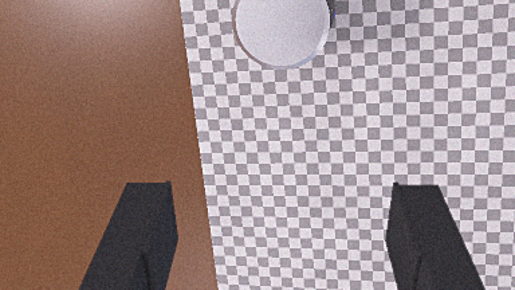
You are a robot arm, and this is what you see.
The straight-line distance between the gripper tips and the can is 21.5 centimetres.
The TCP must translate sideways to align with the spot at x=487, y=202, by 20.7 centimetres right.
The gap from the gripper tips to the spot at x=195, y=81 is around 35.4 centimetres.
